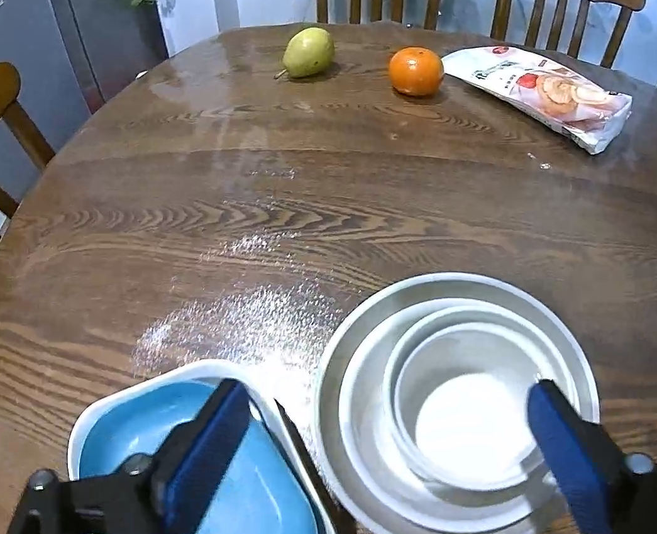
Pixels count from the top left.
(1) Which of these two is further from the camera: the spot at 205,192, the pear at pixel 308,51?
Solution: Looks like the pear at pixel 308,51.
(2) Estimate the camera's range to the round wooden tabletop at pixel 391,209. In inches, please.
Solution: Its depth is about 11.8 inches.
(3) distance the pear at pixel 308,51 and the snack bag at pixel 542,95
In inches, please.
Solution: About 10.3 inches.
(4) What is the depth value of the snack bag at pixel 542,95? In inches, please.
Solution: It's roughly 13.1 inches from the lens.
